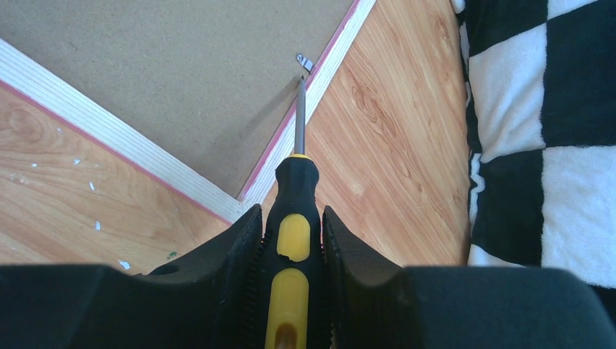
Judging from the image, how far is the surface at [455, 96] from the surface at [409, 296] in inches? 18.0
Looking from the camera, how much further away is the surface at [156, 193] than the surface at [349, 251] in inches? 3.5
How far from the camera would you say the surface at [163, 129] is in inches? 7.2
